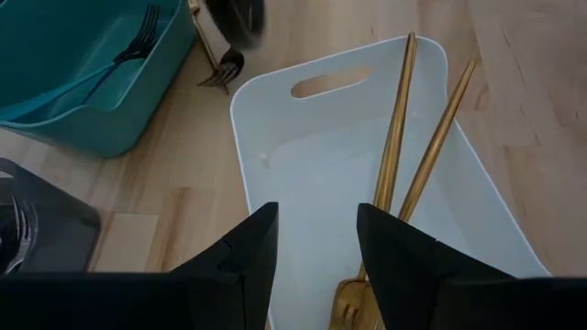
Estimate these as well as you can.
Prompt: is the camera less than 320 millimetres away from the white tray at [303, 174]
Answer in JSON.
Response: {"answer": true}

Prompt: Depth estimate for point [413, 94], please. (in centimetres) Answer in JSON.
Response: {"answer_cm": 21.7}

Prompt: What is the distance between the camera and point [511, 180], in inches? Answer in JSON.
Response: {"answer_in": 9.0}

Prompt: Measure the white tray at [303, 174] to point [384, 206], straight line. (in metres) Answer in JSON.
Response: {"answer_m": 0.084}

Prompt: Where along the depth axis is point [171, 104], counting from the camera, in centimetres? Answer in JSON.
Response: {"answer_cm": 29.6}

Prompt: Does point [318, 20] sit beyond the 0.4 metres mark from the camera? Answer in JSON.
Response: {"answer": false}

